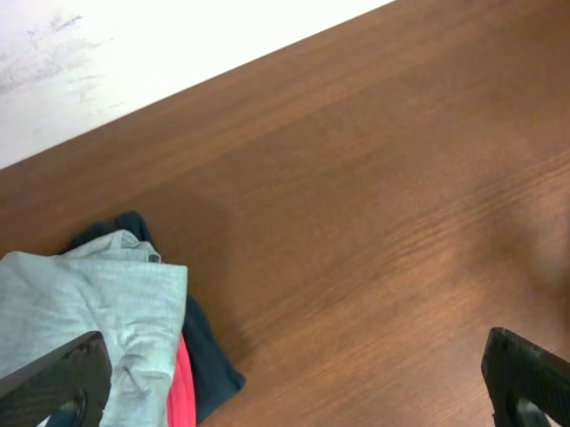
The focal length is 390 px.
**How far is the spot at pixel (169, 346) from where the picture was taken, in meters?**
0.368 m

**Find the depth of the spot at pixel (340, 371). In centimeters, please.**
44.3 cm

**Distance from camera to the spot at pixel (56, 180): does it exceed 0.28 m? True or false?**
true

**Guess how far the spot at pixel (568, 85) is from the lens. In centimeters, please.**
58.4 cm

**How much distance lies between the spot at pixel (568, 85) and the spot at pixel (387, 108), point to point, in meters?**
0.288 m

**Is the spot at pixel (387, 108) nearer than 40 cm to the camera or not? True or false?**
false

